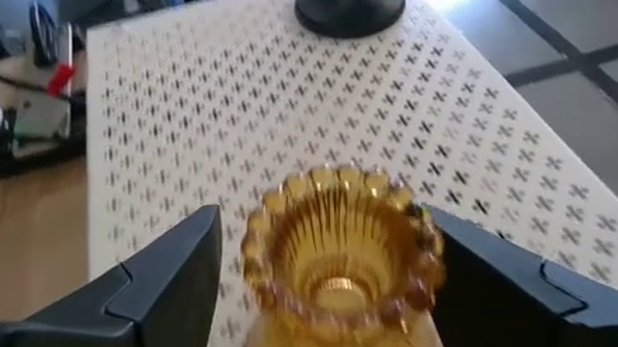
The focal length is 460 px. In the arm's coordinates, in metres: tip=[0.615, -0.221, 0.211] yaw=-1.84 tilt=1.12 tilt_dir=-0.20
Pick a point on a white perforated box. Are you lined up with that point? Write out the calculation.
White perforated box: pixel (496, 142)
Where the gripper would land if lowered vertically: (326, 229)
Gap right in the picture ≈ 0.077 m
Gap up in the picture ≈ 0.082 m
Picture right, in the arm's axes = (cos(yaw), sin(yaw)) = (cos(-1.84), sin(-1.84)) = (-0.266, -0.964)
Picture up, in the arm's axes = (-sin(yaw), cos(yaw)) = (0.964, -0.266)
Move = gap right × picture right + gap up × picture up = 0.077 × (-0.266, -0.964) + 0.082 × (0.964, -0.266) = (0.059, -0.096) m
Goal = tip + move = (0.615, -0.221) + (0.059, -0.096) = (0.674, -0.317) m
Distance to move = √(0.059² + (-0.096)²) = 0.113 m
Lined up (within 0.02 m)? 0.113 ≥ 0.02, so no
